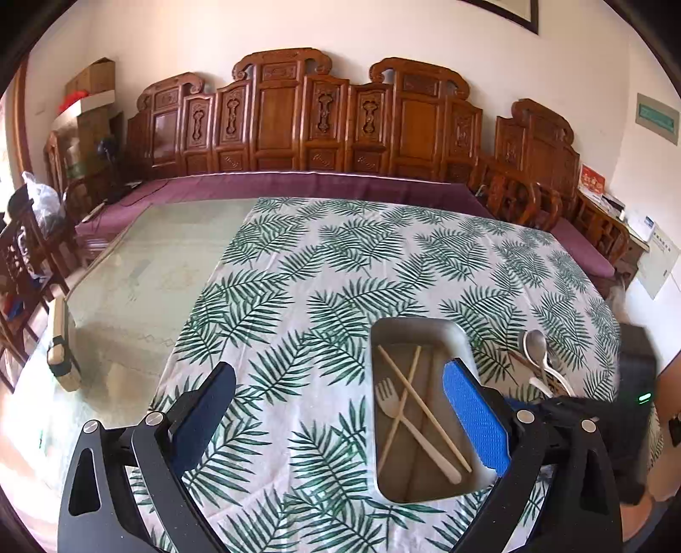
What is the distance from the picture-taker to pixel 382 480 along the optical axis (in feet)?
0.697

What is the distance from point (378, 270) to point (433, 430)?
287 mm

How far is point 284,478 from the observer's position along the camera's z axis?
8.26 inches

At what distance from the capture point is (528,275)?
489 millimetres

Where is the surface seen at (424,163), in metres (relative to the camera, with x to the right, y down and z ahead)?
(0.428, -0.636, 1.168)

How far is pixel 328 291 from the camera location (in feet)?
1.360

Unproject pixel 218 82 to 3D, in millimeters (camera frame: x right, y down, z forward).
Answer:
(-663, -1128, 976)

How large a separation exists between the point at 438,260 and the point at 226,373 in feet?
1.556

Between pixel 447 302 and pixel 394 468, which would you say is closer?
pixel 394 468

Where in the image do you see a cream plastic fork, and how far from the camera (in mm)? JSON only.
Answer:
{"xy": [390, 398], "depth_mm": 284}

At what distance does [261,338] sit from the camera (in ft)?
1.111

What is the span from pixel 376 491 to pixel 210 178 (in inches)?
54.64

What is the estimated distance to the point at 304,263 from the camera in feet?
1.522

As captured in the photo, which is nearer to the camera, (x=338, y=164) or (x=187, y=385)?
(x=187, y=385)

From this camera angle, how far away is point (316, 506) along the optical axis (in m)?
0.189

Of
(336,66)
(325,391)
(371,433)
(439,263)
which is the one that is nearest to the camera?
(371,433)

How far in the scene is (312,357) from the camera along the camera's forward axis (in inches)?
12.76

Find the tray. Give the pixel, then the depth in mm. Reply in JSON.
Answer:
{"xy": [415, 326], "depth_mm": 314}

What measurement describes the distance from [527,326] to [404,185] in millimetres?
909
